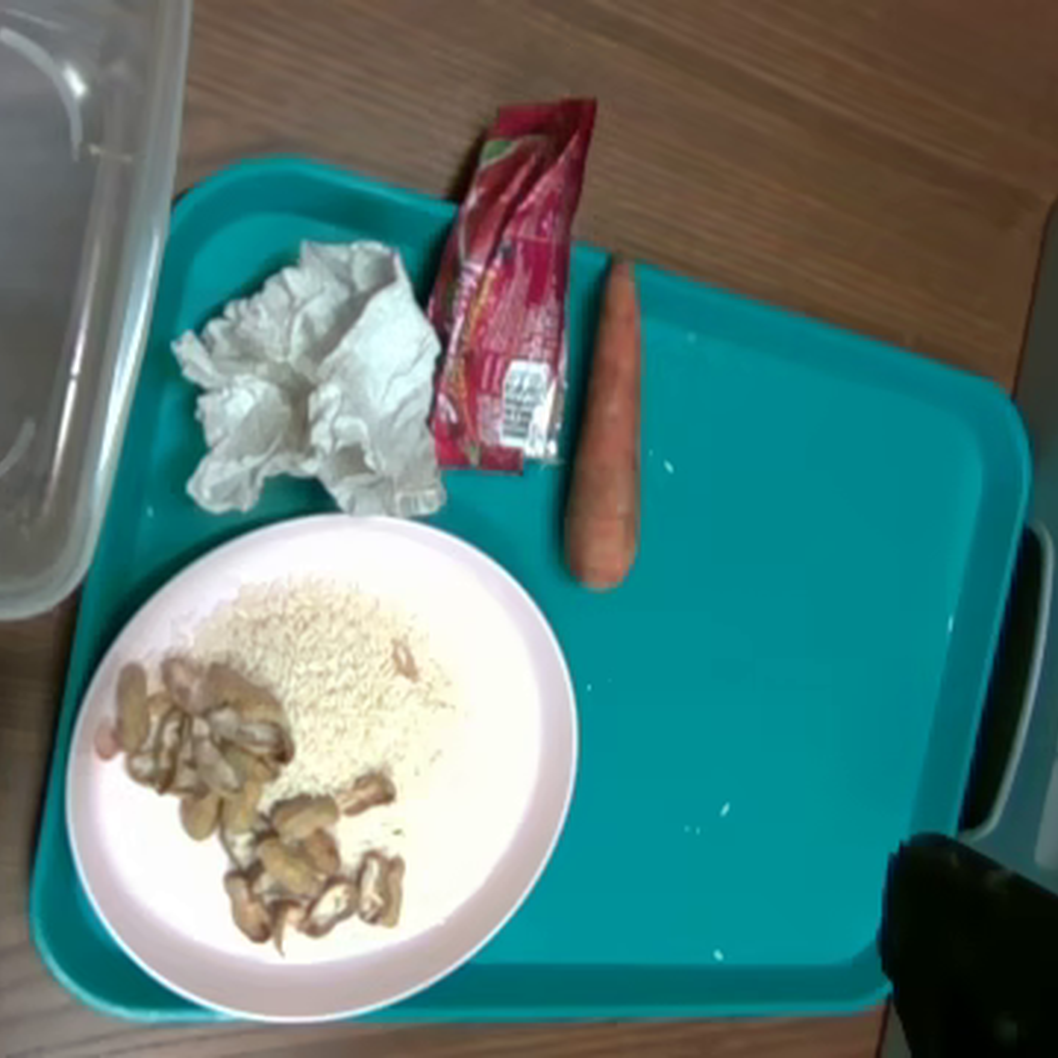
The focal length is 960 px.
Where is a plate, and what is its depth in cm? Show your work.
Position in the image: (151, 877)
Opposite edges: (69, 768), (574, 768)
Size in the image = 574 - 69 = 505 px
Actual size ≈ 18.6 cm
Distance from the camera = focal length * actual size / size in the image = 960 * 18.6 / 505 = 35.4 cm
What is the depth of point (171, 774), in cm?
32.9
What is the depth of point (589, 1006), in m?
0.400
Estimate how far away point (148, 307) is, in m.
0.229
